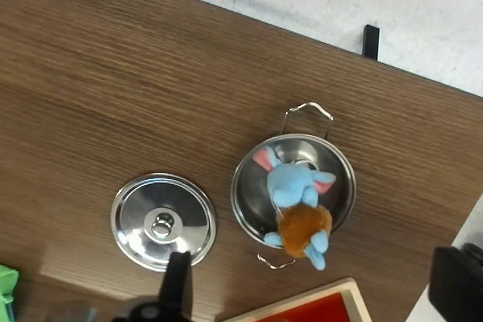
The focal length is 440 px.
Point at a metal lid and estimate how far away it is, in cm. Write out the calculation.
Location: (162, 211)
Edge pixels: (113, 232), (213, 209)
Apparent size = √((213 − 113)² + (232 − 209)²) = 103 px
Physical size ≈ 9.8 cm
Distance = focal length × physical size ÷ apparent size = 440 × 9.8 ÷ 103 = 41.9 cm
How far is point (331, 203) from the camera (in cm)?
38.8
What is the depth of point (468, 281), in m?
0.132
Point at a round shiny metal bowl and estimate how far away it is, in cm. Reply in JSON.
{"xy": [307, 149], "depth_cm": 37.3}
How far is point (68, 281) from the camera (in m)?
0.445
